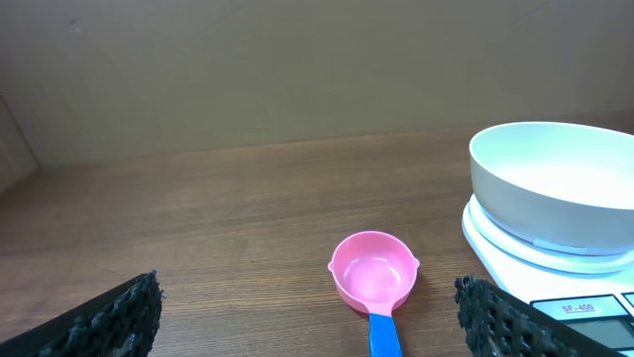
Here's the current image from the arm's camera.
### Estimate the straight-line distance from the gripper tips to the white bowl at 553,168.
Around 37.8 cm to the white bowl at 553,168.

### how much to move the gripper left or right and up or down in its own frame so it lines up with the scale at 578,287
It's 21.3 cm right and 12.1 cm down in the gripper's frame.

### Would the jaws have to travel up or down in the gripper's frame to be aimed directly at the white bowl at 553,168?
You'd move down.

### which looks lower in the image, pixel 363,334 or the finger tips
In the image, pixel 363,334 appears lower than the finger tips.

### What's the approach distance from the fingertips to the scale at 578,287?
12.5 cm along the approach axis.

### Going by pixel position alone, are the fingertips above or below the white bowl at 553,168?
The fingertips appear below the white bowl at 553,168 in the photo.

